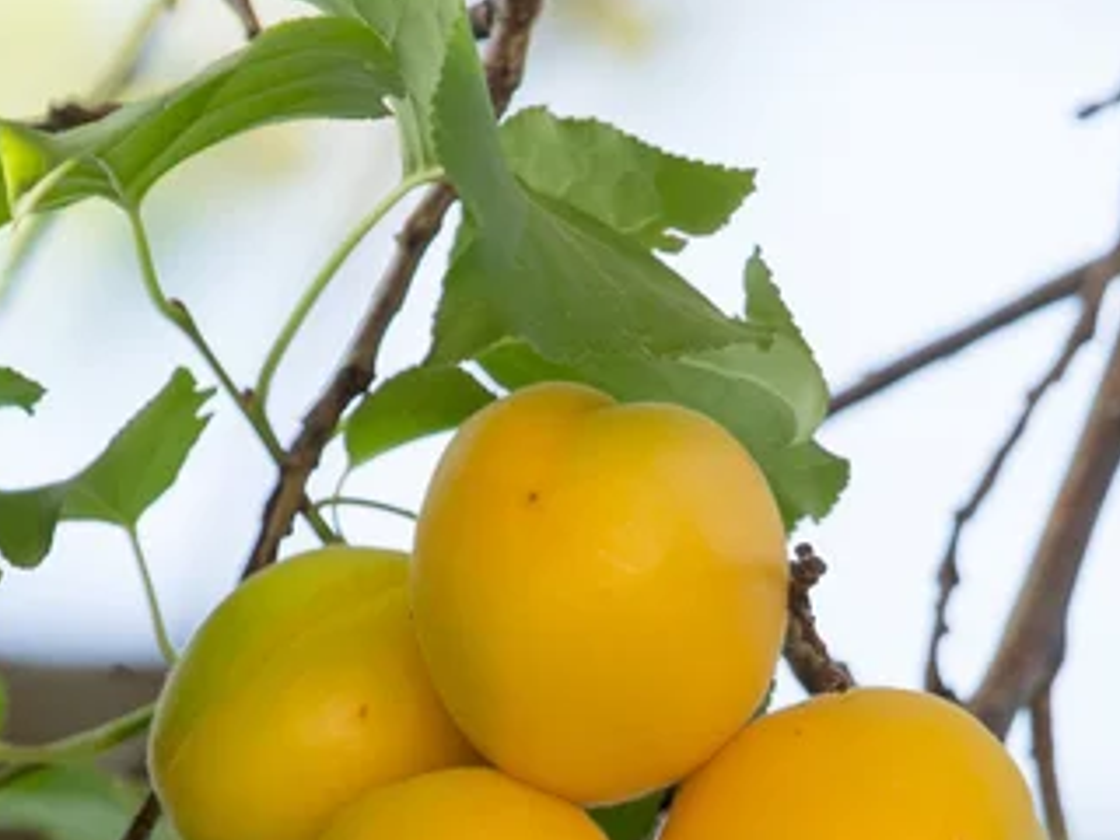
the ripe apricot fruit at column 600, row 589 distance to camera = 43.5 cm
object length the apricot stem at column 327, row 278 = 3.6 cm
width across the ripe apricot fruit at column 600, row 589 = 4.1 cm
